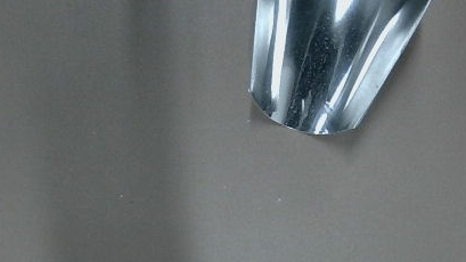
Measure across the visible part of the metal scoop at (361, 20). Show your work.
Physical size ≈ 9.1 cm
Endpoints: (258, 11), (418, 25)
Size in the image = sqrt((418 - 258)^2 + (25 - 11)^2) = 161 px
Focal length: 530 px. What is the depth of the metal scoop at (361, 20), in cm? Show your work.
Distance from the camera = focal length * physical size / size in the image = 530 * 9.1 / 161 = 30.0 cm
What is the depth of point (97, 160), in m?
0.335
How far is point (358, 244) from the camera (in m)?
0.338
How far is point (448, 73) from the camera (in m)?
0.327
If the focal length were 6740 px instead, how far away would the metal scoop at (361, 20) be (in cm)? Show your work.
Distance from the camera = focal length * physical size / size in the image = 6740 * 9.1 / 161 = 381.0 cm
